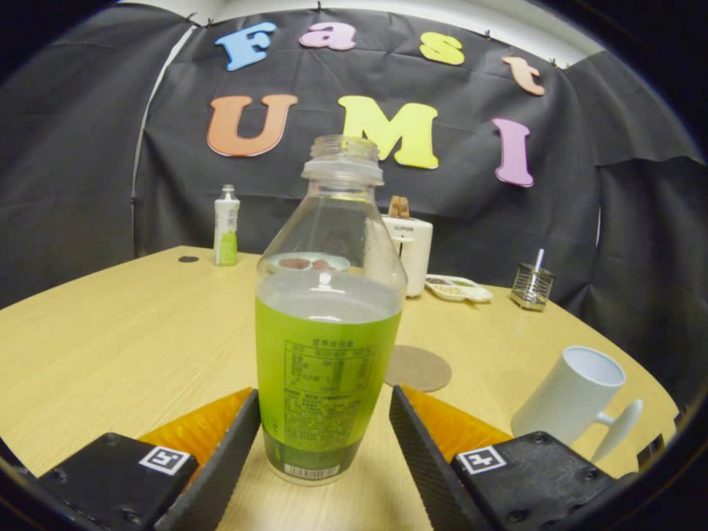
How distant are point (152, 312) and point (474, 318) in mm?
517

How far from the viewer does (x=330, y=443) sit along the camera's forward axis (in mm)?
97

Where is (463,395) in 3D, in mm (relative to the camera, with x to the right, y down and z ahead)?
(111, 142, 223)

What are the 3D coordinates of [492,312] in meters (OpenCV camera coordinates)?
(0.283, 0.102, 0.496)

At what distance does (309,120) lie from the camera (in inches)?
28.27

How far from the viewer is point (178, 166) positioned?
692 mm

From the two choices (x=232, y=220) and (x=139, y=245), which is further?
(x=139, y=245)

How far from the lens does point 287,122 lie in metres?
0.715

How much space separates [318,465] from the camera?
0.100 meters

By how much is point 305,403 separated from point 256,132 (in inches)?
34.16

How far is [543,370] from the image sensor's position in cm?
27.2

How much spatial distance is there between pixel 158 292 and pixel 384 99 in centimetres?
85.0

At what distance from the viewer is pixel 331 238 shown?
0.094m

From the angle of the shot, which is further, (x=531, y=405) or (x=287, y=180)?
(x=287, y=180)

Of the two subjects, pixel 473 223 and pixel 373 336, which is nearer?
pixel 373 336

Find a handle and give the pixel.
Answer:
(617, 430)

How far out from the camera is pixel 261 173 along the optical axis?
2.434 ft

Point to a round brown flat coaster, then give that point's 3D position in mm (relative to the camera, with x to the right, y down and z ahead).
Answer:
(416, 368), at (70, 125, 269)

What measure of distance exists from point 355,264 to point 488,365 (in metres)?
0.287

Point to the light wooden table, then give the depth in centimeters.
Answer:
(117, 346), 19.6 centimeters
